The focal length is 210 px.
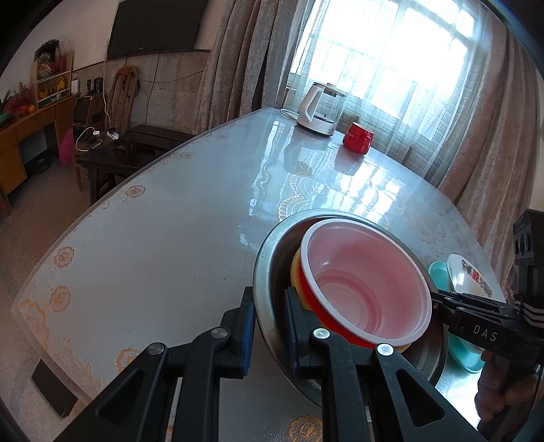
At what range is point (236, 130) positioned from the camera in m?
0.439

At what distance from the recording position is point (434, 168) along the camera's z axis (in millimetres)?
916

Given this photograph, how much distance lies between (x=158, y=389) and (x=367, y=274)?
0.184m

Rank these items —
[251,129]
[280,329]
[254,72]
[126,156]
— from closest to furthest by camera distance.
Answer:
[280,329]
[251,129]
[254,72]
[126,156]

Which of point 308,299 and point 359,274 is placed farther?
point 359,274

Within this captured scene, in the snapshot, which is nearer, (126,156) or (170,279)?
(170,279)

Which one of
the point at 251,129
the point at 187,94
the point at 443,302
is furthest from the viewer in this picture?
the point at 187,94

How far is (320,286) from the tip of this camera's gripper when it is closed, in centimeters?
5.9

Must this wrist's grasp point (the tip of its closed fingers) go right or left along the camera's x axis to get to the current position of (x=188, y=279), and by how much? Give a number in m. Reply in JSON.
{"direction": "left", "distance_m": 0.067}

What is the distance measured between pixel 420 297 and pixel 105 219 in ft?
1.017

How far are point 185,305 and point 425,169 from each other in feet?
4.451

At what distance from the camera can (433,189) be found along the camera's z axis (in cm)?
72.0

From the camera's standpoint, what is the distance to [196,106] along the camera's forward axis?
1047mm

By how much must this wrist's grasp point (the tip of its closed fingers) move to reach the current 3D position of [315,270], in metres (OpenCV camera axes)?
(0.037, -0.008, 0.037)

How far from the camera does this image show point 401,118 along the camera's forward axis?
801 millimetres

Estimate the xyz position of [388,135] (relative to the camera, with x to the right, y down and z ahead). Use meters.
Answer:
(0.638, -0.555, 0.905)

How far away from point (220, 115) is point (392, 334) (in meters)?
1.292

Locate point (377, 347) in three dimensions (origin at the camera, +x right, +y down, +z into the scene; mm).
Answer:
(42, 44, 66)

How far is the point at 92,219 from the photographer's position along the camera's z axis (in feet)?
0.550

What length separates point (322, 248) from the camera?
16.7 cm

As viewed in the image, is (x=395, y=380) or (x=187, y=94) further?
(x=187, y=94)

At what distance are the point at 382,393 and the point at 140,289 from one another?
0.170m

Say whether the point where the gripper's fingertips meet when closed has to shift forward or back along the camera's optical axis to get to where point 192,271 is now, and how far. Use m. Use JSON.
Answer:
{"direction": "forward", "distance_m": 0.038}

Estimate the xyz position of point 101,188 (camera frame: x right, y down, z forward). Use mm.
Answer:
(-1020, -292, 926)

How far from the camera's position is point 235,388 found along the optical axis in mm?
113

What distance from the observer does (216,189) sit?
0.844 ft

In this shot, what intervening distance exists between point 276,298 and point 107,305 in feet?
0.437
